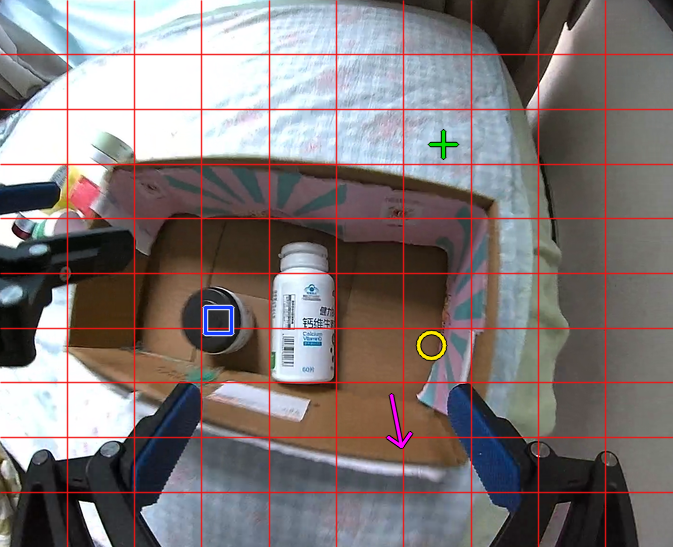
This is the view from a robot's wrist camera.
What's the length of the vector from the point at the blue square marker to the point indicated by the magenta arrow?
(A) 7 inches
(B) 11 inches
(A) 7 inches
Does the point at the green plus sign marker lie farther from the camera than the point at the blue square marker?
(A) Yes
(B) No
(A) Yes
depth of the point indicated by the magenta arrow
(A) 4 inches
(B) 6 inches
(B) 6 inches
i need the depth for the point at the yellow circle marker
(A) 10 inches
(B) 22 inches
(A) 10 inches
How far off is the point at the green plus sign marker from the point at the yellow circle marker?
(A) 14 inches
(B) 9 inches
(B) 9 inches
